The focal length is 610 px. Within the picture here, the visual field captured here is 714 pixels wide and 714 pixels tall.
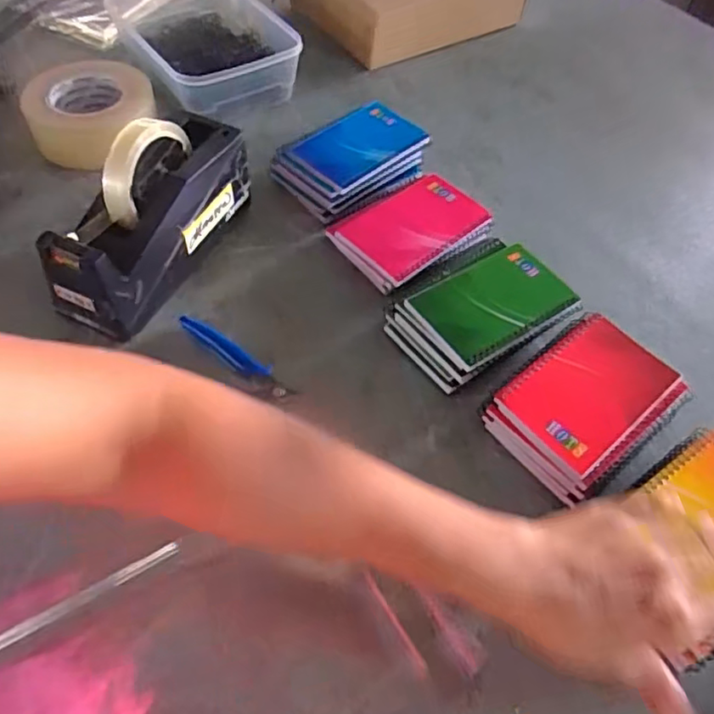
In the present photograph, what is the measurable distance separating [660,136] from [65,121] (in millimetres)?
677

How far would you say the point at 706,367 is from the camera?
1.801 feet

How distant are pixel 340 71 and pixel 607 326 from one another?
49.3 centimetres

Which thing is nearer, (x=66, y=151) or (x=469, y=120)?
(x=66, y=151)

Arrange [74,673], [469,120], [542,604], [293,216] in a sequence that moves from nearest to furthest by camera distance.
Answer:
[542,604], [74,673], [293,216], [469,120]

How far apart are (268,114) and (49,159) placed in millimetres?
248

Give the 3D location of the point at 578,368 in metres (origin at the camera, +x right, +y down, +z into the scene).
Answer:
(0.171, 0.008, 0.477)

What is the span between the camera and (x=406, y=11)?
32.41 inches

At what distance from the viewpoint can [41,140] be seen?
62.4 centimetres

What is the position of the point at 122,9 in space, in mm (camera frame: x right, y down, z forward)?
(-304, -450, 765)

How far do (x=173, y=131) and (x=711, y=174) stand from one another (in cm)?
59.9

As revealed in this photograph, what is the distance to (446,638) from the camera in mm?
394

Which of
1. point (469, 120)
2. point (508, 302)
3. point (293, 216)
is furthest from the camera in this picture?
point (469, 120)

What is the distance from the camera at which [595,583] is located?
304 millimetres

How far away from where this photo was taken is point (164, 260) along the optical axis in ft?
1.65

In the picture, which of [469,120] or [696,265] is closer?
[696,265]

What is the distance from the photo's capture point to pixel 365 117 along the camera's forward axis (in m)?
0.66

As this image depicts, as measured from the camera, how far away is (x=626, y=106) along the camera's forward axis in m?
0.75

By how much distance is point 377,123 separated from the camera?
25.53 inches

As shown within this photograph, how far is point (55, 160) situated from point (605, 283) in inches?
22.98

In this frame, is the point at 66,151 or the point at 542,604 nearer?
the point at 542,604

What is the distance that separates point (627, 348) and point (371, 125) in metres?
0.35

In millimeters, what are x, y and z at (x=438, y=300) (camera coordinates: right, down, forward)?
(69, -49, 515)
